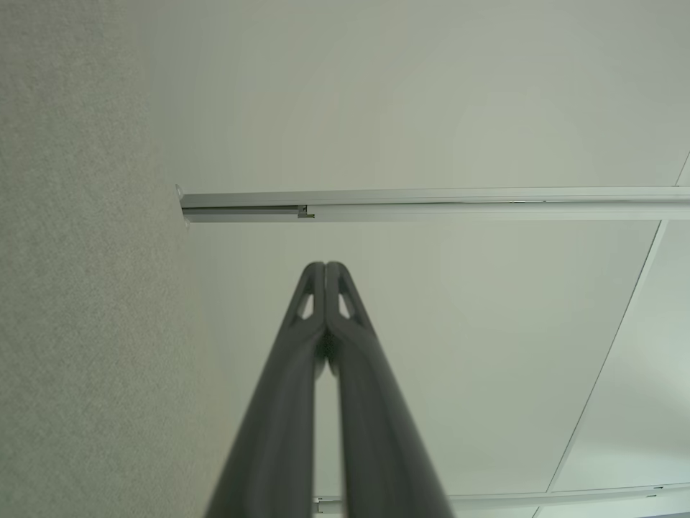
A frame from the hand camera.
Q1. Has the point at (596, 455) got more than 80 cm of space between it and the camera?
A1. yes

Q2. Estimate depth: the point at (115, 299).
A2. 25.2 cm from the camera.

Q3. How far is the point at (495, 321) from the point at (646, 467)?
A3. The distance is about 88.3 cm.

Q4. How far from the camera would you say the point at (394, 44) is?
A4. I'd estimate 58.0 cm.

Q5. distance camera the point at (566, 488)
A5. Around 120.7 cm.

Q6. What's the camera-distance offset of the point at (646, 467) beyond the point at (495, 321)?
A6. Depth difference is 29.1 cm.

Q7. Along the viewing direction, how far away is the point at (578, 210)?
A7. That's 73.6 cm.

